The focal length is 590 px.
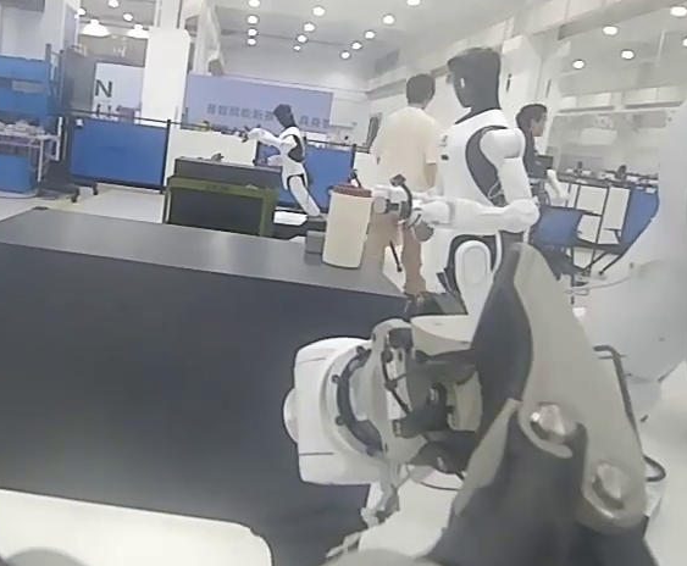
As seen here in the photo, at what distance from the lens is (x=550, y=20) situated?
7.731 m

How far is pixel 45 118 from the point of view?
5.664m

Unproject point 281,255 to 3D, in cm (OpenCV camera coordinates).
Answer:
(-12.1, -5.4, 115.6)

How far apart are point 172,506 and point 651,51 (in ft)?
26.460

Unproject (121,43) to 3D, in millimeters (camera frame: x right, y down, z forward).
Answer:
(-2818, -3100, 6935)

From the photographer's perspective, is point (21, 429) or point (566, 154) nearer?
point (21, 429)

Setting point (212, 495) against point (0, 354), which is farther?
point (212, 495)

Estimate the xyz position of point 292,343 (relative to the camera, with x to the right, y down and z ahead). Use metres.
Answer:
(-0.085, 0.100, 0.991)

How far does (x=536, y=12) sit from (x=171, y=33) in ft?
15.490

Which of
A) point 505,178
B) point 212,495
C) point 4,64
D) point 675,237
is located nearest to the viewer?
point 675,237

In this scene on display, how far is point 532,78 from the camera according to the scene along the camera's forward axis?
7843 millimetres

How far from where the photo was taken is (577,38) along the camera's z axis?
773.5 cm

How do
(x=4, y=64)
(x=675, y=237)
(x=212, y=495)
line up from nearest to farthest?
(x=675, y=237), (x=212, y=495), (x=4, y=64)

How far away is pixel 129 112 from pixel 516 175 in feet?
18.278

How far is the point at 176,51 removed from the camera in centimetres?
665.1

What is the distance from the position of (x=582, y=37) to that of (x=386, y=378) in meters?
8.573

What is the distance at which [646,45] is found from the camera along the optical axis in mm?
7382

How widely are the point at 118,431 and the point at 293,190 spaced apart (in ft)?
16.654

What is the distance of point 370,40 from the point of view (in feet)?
25.410

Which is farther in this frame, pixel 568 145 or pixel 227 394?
pixel 568 145

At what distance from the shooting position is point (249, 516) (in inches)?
41.48

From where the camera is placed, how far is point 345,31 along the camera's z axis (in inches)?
302.71

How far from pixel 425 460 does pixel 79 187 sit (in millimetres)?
6820
